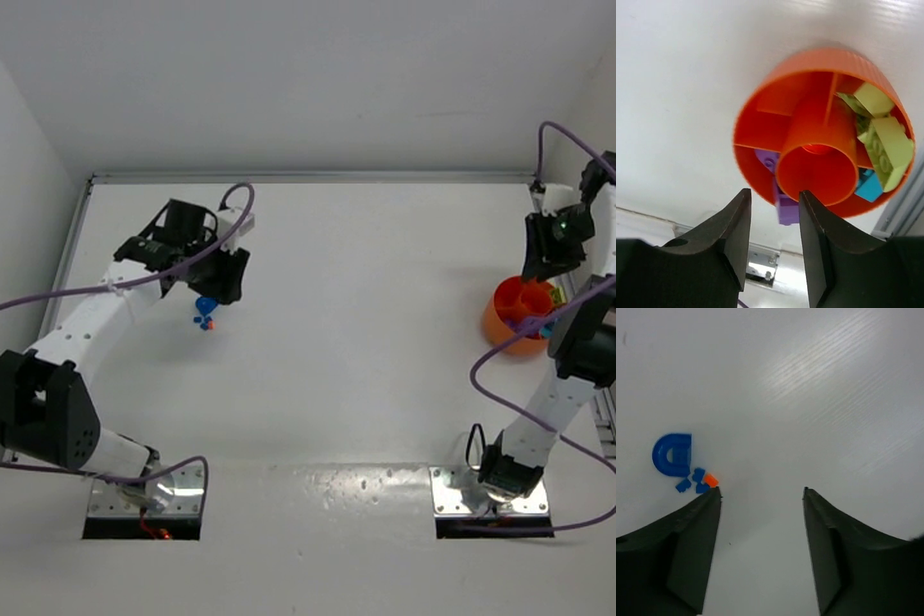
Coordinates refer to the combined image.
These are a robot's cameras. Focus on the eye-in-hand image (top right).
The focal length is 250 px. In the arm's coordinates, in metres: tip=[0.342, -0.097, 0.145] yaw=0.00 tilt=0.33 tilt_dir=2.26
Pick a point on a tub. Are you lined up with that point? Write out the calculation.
Tub: at (838, 59)
Spot straight below the gripper: (789, 145)
Error right in the image ≈ 0.029 m
Error up in the image ≈ 0.056 m
Image right, in the arm's axes = (cos(yaw), sin(yaw)) = (cos(0.00), sin(0.00)) = (1.000, 0.000)
Image up, in the arm's axes = (-sin(yaw), cos(yaw)) = (0.000, 1.000)
Move = error right × image right + error up × image up = 0.029 × (1.000, 0.000) + 0.056 × (0.000, 1.000) = (0.029, 0.056) m
Target = tip + move = (0.342, -0.097) + (0.029, 0.056) = (0.371, -0.041) m
Distance to move = √(0.029² + 0.056²) = 0.063 m
Lined up (within 0.02 m)? 0.063 ≥ 0.02, so no
